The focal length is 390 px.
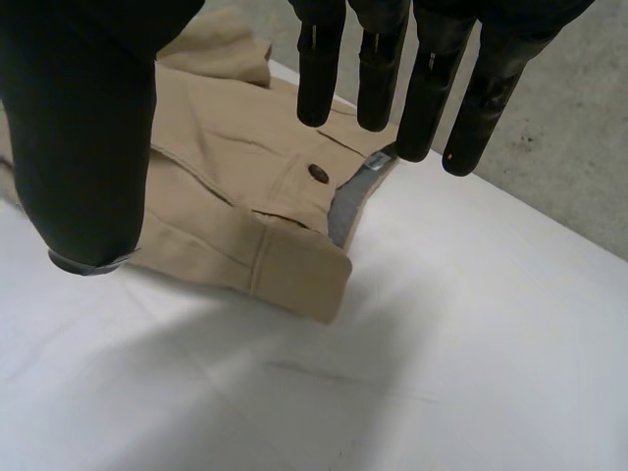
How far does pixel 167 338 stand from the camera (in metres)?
0.150

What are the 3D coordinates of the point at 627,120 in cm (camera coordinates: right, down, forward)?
(38.8, -13.7, 46.9)

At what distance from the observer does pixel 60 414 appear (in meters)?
0.115

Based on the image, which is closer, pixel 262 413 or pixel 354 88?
pixel 262 413

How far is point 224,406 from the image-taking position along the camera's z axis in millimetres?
136

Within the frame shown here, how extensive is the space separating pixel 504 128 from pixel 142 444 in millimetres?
583

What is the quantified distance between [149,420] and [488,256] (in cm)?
29.0

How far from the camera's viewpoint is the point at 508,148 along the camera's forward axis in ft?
1.808

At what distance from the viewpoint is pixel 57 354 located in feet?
0.421

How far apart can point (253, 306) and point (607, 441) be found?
190 mm

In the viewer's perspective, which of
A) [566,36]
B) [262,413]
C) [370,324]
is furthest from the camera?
[566,36]

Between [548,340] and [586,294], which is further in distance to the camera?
[586,294]

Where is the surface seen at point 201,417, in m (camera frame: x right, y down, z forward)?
(-0.037, 0.063, 0.130)

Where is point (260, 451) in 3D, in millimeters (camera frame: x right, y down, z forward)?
(-17, 73, 128)

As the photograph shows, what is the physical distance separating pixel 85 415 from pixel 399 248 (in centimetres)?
21.3

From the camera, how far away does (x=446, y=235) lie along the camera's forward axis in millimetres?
332

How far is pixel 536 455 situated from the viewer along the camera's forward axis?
0.551ft

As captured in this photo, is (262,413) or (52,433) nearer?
(52,433)

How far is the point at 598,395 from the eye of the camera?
0.221m

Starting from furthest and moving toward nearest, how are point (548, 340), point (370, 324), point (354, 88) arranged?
point (354, 88), point (548, 340), point (370, 324)

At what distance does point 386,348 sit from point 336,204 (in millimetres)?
133

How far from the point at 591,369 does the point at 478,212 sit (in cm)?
21.1

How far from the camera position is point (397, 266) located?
258mm
